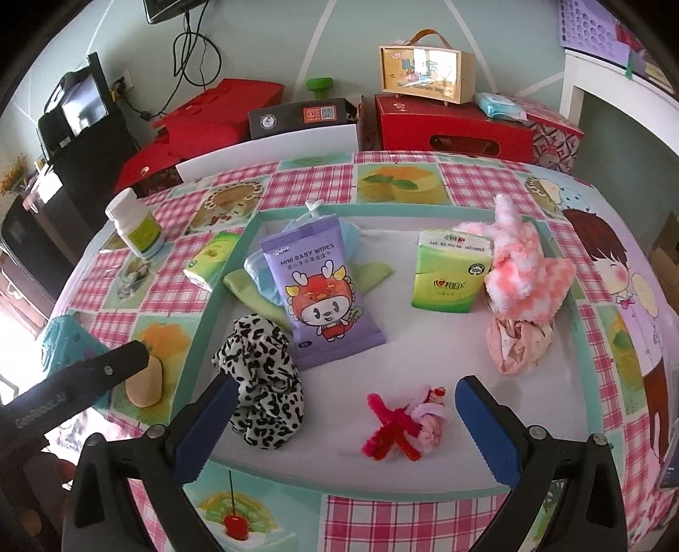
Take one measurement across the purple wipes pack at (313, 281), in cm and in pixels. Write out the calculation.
Real size ~ 10.2 cm
Opposite edges: (293, 228), (342, 358)
Size in the image = sqrt((342 - 293)**2 + (358 - 228)**2) = 139 px
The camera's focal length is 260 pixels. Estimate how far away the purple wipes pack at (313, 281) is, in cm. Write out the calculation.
Distance from the camera = focal length * real size / size in the image = 260 * 10.2 / 139 = 19.1 cm
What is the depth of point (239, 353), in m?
0.142
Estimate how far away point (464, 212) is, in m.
0.223
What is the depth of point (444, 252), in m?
0.144
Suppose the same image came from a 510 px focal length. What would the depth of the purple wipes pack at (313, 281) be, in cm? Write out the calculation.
Distance from the camera = focal length * real size / size in the image = 510 * 10.2 / 139 = 37.4 cm
